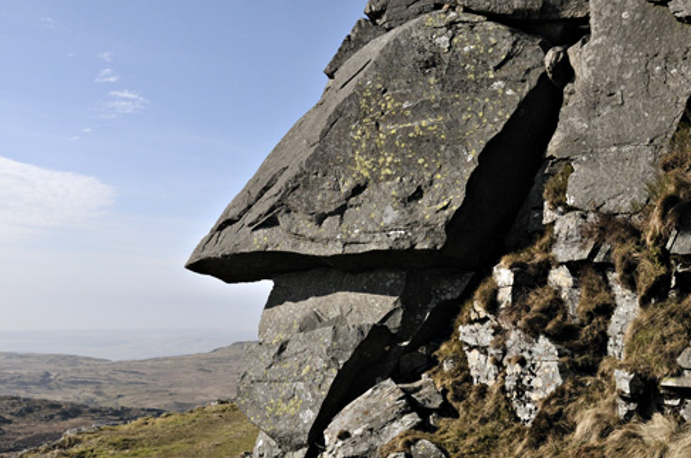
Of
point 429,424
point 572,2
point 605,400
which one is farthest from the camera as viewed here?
point 572,2

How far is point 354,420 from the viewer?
17936mm

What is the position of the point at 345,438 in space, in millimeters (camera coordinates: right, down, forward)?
(-1, 6137, 17532)

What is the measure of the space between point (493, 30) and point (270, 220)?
10168 mm

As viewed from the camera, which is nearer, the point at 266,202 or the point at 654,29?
the point at 654,29

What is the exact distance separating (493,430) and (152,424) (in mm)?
23793

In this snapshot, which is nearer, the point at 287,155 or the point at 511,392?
the point at 511,392

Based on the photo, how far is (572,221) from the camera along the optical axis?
56.7 ft

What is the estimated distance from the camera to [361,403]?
18.4 meters

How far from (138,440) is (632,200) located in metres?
24.7

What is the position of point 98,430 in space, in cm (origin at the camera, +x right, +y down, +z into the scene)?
(-1452, 1185, 3540)

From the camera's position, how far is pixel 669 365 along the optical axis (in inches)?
531

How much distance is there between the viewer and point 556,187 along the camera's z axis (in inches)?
721

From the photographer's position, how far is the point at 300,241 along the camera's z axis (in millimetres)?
20498

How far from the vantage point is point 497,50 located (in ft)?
65.7

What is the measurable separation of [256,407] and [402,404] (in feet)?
18.1

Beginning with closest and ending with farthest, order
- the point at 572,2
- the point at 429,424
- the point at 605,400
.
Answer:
1. the point at 605,400
2. the point at 429,424
3. the point at 572,2

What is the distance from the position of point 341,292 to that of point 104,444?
52.6ft

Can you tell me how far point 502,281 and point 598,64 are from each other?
7.27 metres

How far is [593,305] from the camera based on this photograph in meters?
15.9

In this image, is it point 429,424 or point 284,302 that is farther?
point 284,302

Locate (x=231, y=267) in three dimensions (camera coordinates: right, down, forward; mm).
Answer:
(-4376, 1477, 23162)

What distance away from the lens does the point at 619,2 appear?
717 inches
